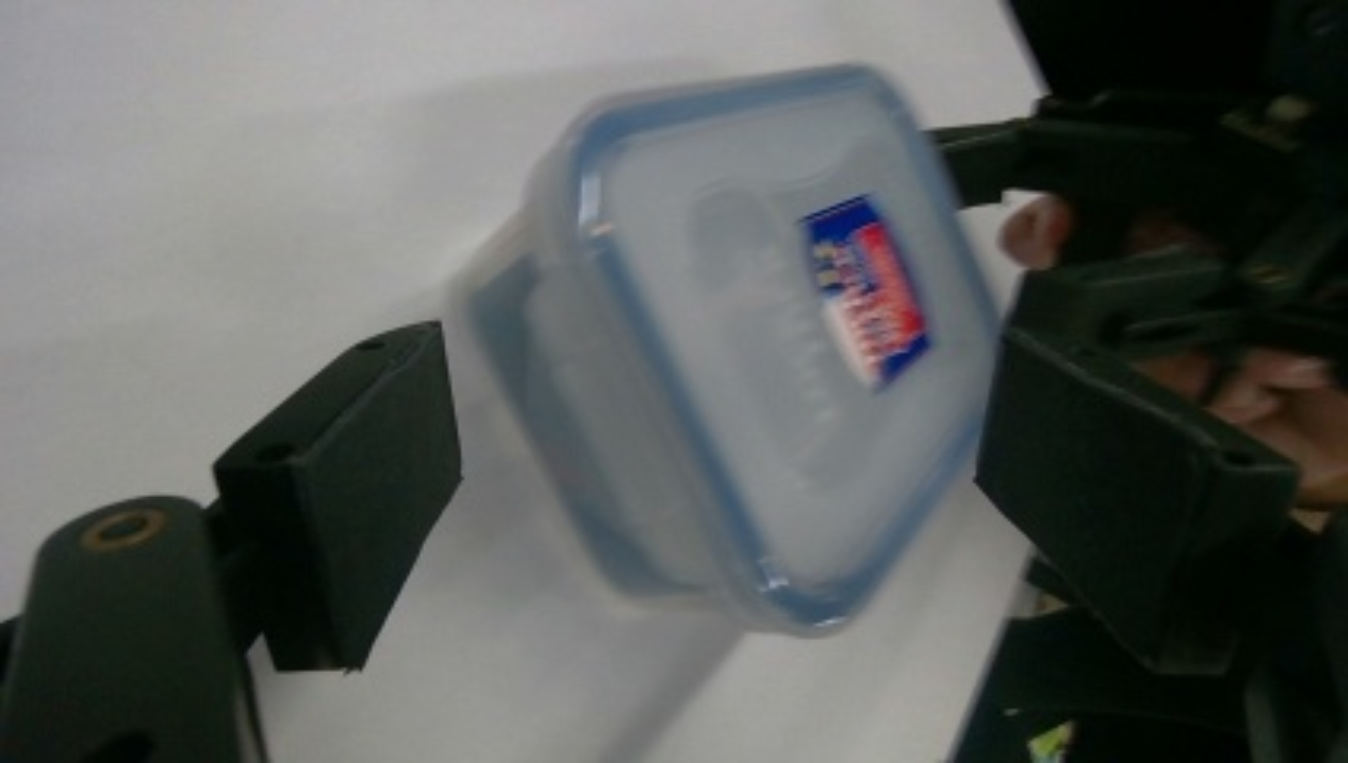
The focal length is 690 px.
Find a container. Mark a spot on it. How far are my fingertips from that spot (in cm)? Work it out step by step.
Where the fingertips would meet: pixel (704, 351), depth ≈ 10.8 cm
Container: pixel (732, 319), depth ≈ 11.2 cm
Ahead = object depth - fingertip depth = 11.2 - 10.8 = 0.4 cm
Right of the fingertips ≈ 0.5 cm
Down from the fingertips ≈ -0.5 cm
Distance = √(ahead² + right² + down²) = √(0.4² + 0.5² + (-0.5)²) = 0.8 cm
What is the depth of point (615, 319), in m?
0.099
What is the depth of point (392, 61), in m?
0.138
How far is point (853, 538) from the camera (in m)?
0.118
